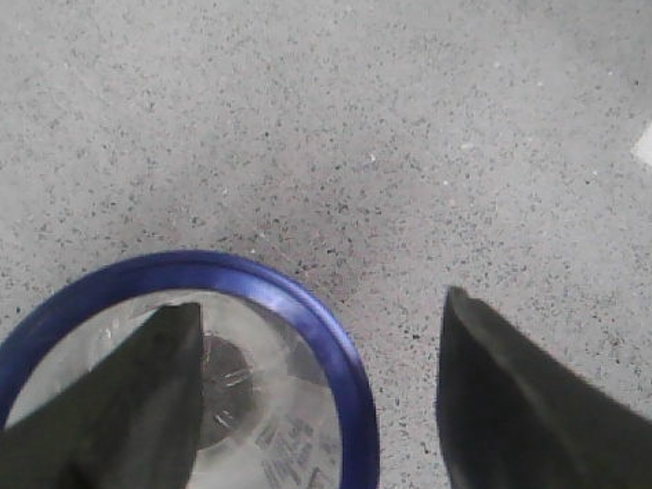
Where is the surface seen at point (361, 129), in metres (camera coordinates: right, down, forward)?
(0.020, -0.067, 0.389)

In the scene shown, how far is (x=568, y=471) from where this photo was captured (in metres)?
0.076

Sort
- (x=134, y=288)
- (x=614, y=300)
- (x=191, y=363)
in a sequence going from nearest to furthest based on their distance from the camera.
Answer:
(x=191, y=363) → (x=134, y=288) → (x=614, y=300)

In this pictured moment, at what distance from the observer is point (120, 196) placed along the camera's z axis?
35.8cm

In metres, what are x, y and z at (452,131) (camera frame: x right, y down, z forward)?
(0.075, -0.066, 0.396)

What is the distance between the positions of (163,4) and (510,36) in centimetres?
21.6

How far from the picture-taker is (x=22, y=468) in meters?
0.072

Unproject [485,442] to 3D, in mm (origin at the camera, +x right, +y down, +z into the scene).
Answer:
(23, 28, 99)

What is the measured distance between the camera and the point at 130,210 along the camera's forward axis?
35.6 centimetres

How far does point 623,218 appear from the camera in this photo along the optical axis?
39.5cm

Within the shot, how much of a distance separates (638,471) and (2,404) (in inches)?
5.15

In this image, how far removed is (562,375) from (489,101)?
0.338 m

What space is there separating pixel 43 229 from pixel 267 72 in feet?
0.494

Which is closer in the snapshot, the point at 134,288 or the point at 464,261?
the point at 134,288

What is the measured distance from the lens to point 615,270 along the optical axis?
0.385 m

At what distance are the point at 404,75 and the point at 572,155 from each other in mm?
111

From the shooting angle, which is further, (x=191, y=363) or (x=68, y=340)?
(x=68, y=340)

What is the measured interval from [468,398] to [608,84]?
373 mm

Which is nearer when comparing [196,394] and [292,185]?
[196,394]

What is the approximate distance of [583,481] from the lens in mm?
73

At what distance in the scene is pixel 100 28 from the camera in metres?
0.384

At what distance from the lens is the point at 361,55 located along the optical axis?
0.403 m

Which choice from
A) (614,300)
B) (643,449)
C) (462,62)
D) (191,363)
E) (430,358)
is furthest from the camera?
(462,62)
